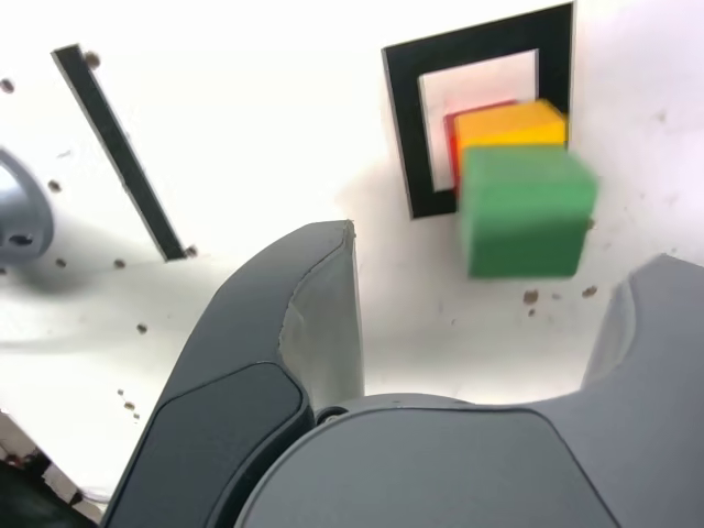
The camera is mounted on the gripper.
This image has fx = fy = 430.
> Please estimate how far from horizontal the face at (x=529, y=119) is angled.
89 degrees
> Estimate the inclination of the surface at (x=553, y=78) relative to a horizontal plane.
0 degrees
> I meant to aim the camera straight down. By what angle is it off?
34 degrees
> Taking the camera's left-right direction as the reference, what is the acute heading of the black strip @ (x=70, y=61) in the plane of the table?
76 degrees
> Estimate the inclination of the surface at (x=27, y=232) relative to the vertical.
59 degrees
